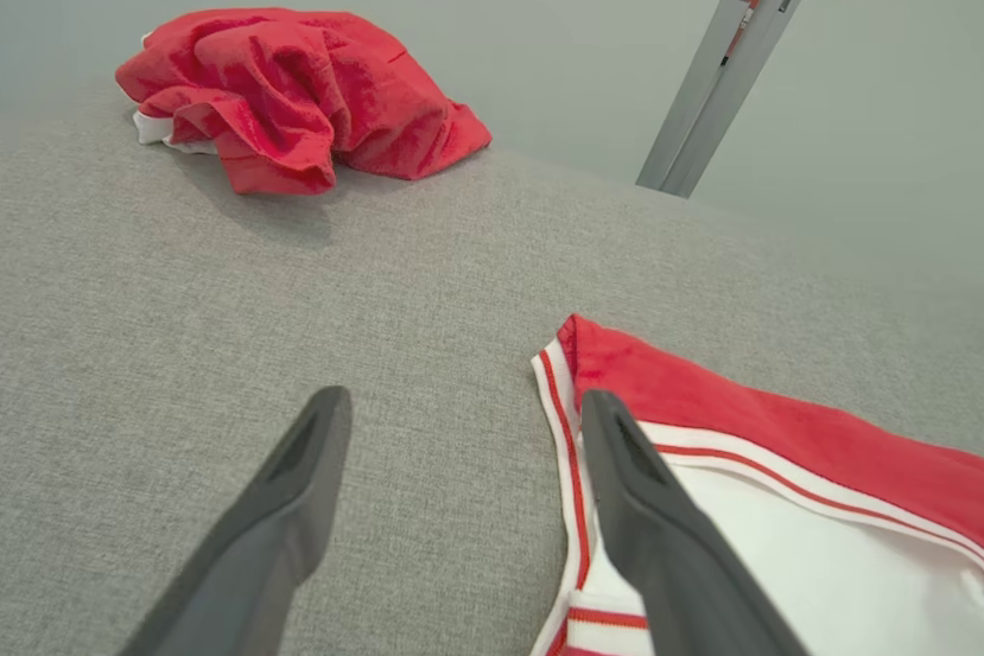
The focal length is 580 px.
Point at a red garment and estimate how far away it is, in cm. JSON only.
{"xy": [292, 84], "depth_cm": 26.6}
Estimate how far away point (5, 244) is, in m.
0.253
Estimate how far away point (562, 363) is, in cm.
25.6
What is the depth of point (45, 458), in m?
0.188
